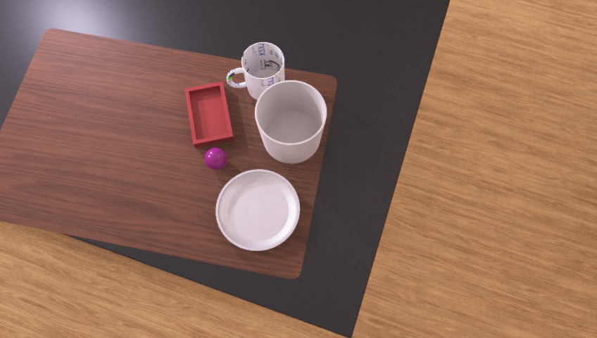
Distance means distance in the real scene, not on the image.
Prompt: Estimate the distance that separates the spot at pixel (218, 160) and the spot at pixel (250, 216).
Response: 4.9 in.

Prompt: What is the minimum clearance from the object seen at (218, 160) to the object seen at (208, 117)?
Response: 0.7 in.

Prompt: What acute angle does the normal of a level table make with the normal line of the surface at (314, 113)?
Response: 86 deg.

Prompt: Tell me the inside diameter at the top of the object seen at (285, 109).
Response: 4.9 in.

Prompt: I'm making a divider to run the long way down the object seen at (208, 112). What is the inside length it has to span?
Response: 4.4 in.

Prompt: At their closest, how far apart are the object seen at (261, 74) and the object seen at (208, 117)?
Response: 0.7 in.

